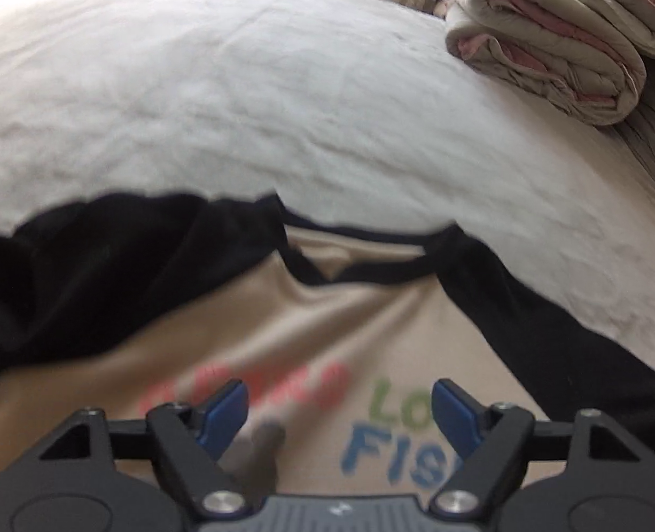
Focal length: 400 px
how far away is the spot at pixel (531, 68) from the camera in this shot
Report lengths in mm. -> About 742 millimetres.
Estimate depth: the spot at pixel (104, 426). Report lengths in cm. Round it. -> About 8 centimetres.
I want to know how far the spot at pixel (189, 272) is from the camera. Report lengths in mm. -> About 197 millimetres.
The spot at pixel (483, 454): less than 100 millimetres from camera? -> Yes.
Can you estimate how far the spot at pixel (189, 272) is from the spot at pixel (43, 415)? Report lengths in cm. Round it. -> About 11 centimetres.
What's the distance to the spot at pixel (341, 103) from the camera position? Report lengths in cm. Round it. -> About 47 centimetres.
